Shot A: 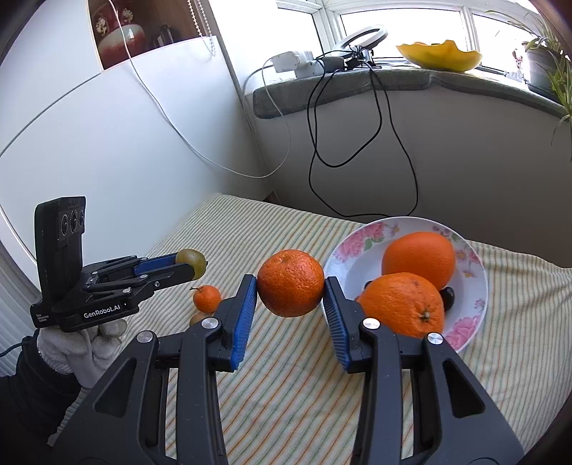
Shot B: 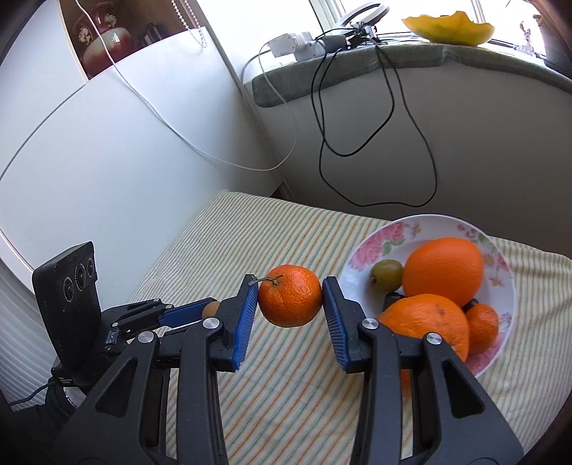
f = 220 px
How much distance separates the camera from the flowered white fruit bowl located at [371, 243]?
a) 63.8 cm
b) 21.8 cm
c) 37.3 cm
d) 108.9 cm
b) 21.8 cm
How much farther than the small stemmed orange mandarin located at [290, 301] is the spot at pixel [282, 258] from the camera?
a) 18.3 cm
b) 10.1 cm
a) 18.3 cm
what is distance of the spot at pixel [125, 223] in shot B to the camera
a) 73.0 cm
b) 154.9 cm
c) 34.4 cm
c) 34.4 cm
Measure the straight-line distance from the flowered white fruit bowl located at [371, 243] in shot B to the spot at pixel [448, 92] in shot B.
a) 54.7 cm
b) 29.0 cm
b) 29.0 cm
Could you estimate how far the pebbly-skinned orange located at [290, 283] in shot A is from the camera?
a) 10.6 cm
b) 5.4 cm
a) 10.6 cm
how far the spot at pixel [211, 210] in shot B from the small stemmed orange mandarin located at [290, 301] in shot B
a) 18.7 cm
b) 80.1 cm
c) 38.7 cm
c) 38.7 cm
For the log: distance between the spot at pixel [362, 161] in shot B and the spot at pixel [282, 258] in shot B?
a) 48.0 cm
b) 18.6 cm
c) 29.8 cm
c) 29.8 cm
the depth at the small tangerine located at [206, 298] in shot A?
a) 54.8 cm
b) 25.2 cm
b) 25.2 cm
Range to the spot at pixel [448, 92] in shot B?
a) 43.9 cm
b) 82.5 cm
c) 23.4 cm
c) 23.4 cm
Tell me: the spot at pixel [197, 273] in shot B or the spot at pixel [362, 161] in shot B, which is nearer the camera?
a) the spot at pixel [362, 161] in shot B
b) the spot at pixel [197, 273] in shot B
b) the spot at pixel [197, 273] in shot B
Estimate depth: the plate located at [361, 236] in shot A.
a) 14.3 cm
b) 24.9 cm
b) 24.9 cm
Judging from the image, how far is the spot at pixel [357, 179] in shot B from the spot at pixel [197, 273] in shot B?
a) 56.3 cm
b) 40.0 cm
b) 40.0 cm
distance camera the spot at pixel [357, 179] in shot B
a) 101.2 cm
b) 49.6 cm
b) 49.6 cm
